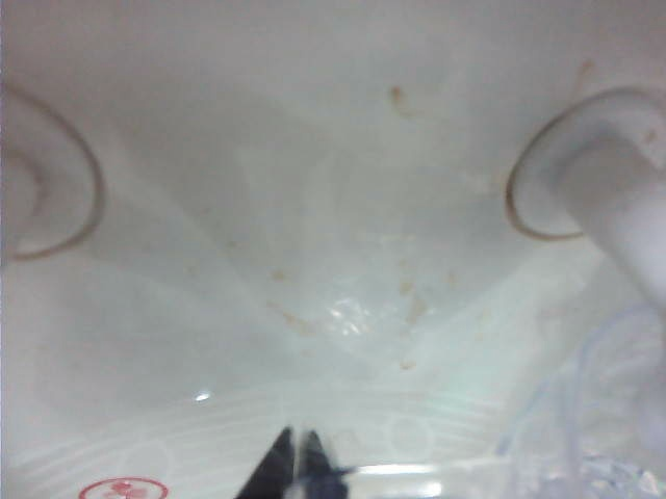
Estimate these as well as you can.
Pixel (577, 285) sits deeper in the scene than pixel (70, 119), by 5 cm.
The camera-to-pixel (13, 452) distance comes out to 12 cm.
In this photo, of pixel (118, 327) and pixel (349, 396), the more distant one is pixel (349, 396).
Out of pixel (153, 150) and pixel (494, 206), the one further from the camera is pixel (494, 206).
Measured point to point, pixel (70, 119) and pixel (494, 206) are 7 cm apart.
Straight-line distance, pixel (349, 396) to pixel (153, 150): 8 cm.
